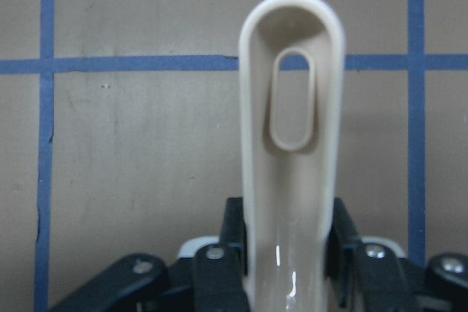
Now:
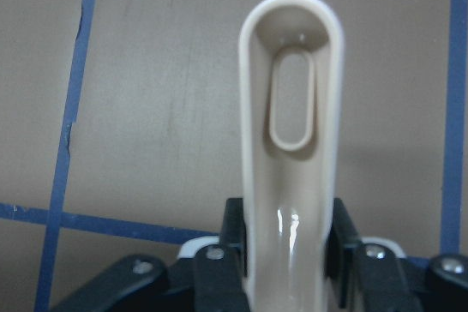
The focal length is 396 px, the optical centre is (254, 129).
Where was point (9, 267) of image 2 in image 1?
out of view
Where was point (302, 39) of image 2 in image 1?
moved
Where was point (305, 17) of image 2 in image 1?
moved
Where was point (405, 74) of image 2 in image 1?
hidden
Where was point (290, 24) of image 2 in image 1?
moved
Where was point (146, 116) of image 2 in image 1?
out of view
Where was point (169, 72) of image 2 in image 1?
hidden
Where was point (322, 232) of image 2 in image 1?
moved
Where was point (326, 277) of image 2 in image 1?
on the gripper
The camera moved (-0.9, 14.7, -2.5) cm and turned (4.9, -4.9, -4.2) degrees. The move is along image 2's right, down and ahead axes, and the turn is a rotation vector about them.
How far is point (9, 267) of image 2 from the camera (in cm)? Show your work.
Match in image 1: out of view, so can't triangulate
Depth ≈ 26.7 cm
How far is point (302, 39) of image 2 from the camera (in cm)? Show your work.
Match in image 1: it moved, so can't triangulate
Depth ≈ 15.8 cm
